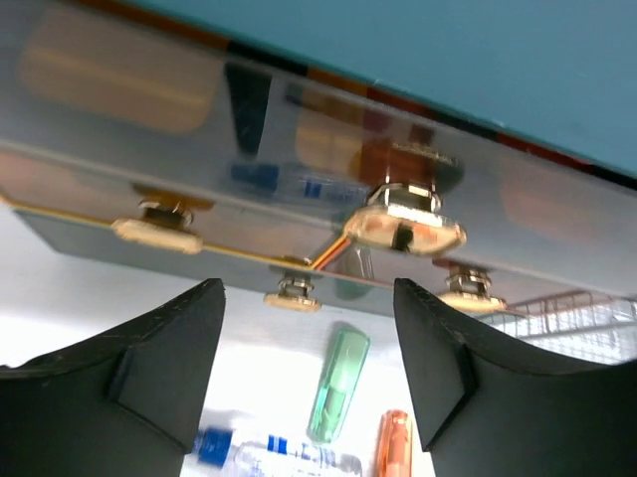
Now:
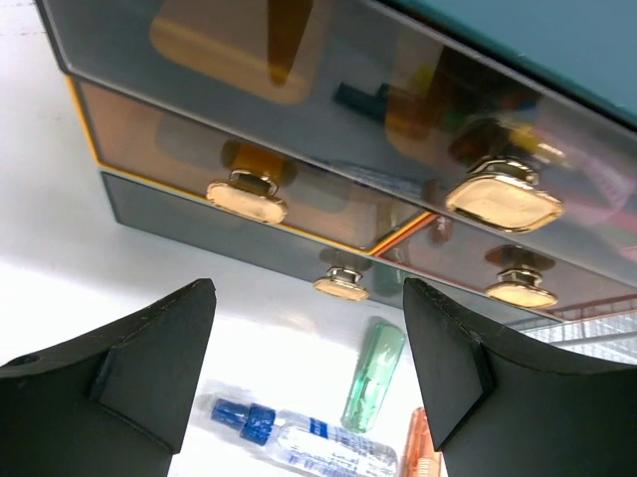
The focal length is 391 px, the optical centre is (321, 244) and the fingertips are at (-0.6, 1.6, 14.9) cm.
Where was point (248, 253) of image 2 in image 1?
[197, 272]
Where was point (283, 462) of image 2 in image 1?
out of view
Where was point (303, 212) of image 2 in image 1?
[230, 235]
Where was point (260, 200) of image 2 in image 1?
[173, 233]
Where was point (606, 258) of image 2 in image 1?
[544, 262]
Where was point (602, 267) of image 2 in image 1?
[540, 270]
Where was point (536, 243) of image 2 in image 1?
[471, 254]
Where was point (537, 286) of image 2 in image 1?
[486, 291]
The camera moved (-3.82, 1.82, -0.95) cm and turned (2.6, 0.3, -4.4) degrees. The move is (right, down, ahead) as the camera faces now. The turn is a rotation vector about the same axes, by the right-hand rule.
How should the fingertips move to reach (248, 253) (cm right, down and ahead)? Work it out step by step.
Match in image 1: (197, 272)
Lens distortion: small
Corrected for the turn = (197, 272) rotated by (-2.6, -0.3, 4.4) degrees = (192, 280)
Parallax in x = 192 - 248 = -56 px
Pixels from centre = 192 - 321 = -129 px
Depth = (focal length × move right - pixels from centre × move ahead) / parallax = (391 × (-3.82) - (-129) × (-0.95)) / (-56) = (-1493.62 - 122.55) / (-56) = -1616.17 / (-56) = 28.9 cm
Right of the camera = (x - centre x) × depth / focal length = (248 - 321) × 28.9 / 391 = -5.4 cm
Down from the camera = (y - centre y) × depth / focal length = (253 - 244) × 28.9 / 391 = 0.7 cm
From the fingertips = (right, down, depth) - fingertips = (-5.4, 0.7, 28.9) - (-0.6, 1.6, 14.9) = (-4.8, -0.9, 14.0) cm
Is that point where the fingertips would close? no
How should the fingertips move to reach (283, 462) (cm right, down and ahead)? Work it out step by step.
Match in image 1: out of view, so can't triangulate
Depth by eye ≈ 25.2 cm
Right of the camera ≈ -2.5 cm
Down from the camera ≈ 14.3 cm
From the fingertips = (right, down, depth) - fingertips = (-2.5, 14.3, 25.2) - (-0.6, 1.6, 14.9) = (-1.9, 12.7, 10.3) cm
Is that point where the fingertips would close? no
